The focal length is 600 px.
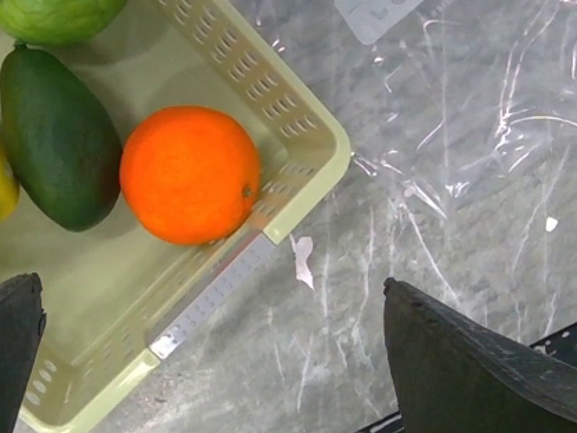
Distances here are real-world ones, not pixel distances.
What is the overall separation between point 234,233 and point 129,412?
0.139 meters

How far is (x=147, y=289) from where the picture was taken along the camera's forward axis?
35.9cm

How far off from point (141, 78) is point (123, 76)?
11 millimetres

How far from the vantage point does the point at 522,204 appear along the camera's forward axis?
422mm

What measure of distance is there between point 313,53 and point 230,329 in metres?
0.183

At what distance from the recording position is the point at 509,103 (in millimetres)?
415

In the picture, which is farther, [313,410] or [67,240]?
[313,410]

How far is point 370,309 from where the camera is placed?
0.399 m

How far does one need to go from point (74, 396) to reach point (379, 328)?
0.652 feet

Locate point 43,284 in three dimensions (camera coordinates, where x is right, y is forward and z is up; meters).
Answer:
(-0.147, 0.345, -0.041)

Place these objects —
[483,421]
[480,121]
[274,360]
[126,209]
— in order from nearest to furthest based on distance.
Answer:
[483,421]
[126,209]
[274,360]
[480,121]

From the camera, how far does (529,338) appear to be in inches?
16.88

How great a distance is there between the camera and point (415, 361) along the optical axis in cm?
12.6

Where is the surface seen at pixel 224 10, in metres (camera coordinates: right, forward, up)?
(-0.031, 0.283, 0.098)

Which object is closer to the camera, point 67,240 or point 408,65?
point 67,240

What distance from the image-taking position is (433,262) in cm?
40.8

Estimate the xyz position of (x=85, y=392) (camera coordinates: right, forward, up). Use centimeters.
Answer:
(-10.5, 29.9, -9.1)

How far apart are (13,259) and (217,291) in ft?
0.453

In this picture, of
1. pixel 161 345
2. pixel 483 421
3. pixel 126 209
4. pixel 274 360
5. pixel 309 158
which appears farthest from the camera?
pixel 274 360

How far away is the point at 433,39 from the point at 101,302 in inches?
10.66

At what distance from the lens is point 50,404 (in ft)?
0.961

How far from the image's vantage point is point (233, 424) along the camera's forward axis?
38.1 centimetres

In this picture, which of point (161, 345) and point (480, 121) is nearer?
point (161, 345)
